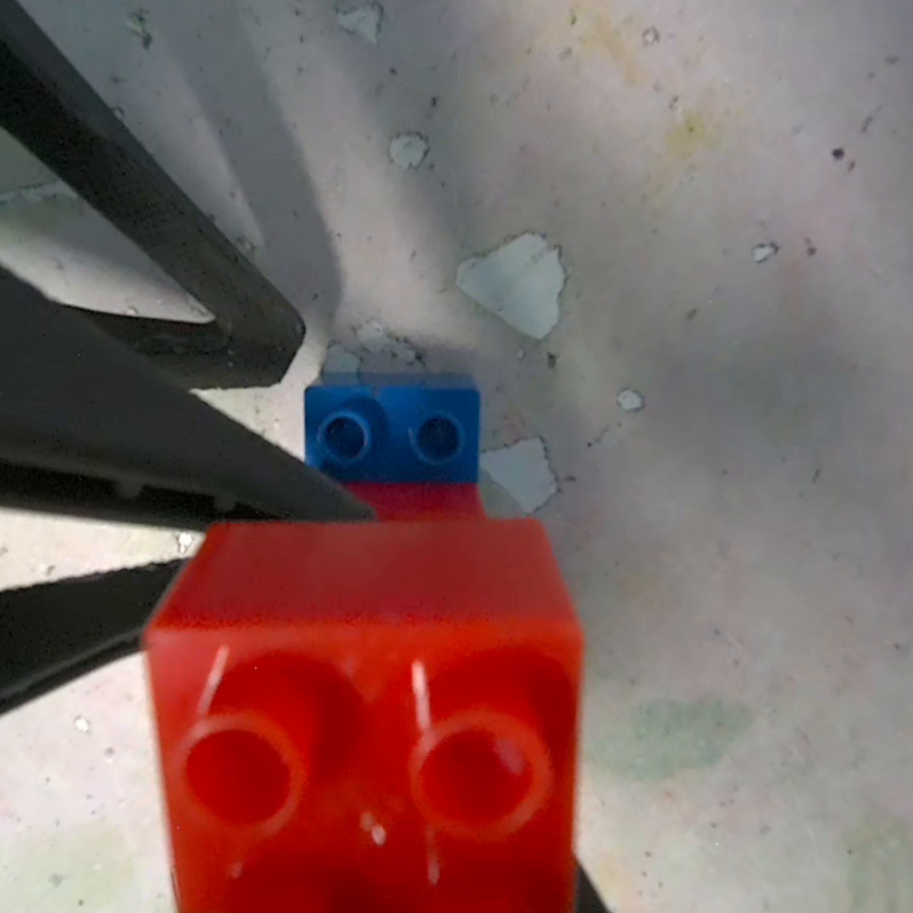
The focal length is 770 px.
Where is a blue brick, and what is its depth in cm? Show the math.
Location: (396, 426)
Edge pixels: (305, 427), (479, 429)
Apparent size = √((479 - 305)² + (429 - 427)²) = 174 px
Physical size ≈ 3.1 cm
Distance = focal length × physical size / apparent size = 770 × 3.1 / 174 = 13.7 cm
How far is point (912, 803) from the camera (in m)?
0.17
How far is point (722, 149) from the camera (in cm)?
14.6
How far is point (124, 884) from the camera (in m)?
0.18
